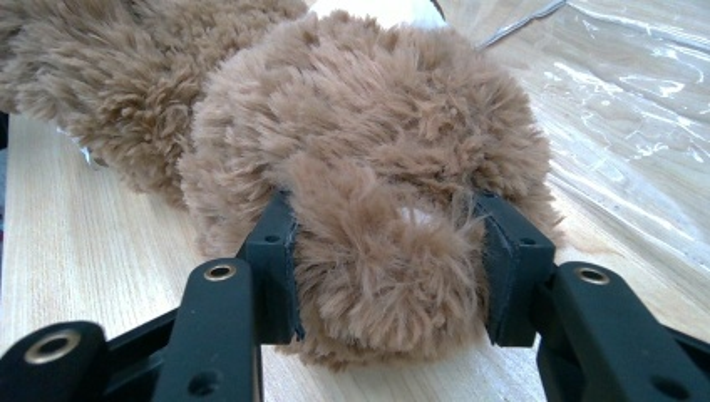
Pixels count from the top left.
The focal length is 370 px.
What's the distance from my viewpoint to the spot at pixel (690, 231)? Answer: 17.7 centimetres
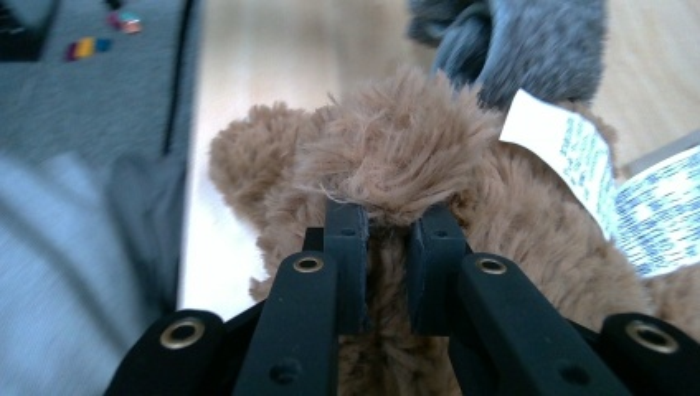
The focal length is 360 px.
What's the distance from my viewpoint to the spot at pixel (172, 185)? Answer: 28.9 centimetres
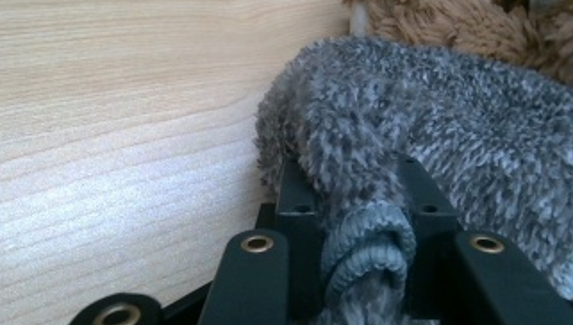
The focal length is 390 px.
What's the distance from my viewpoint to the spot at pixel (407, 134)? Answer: 10.5 centimetres
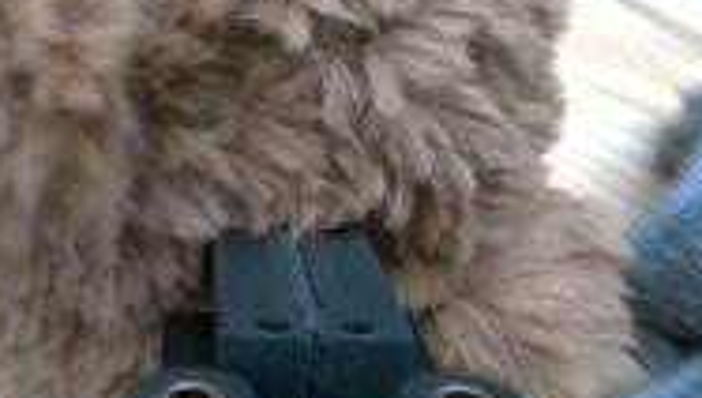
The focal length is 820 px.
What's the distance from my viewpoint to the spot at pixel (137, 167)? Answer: 9.4 centimetres
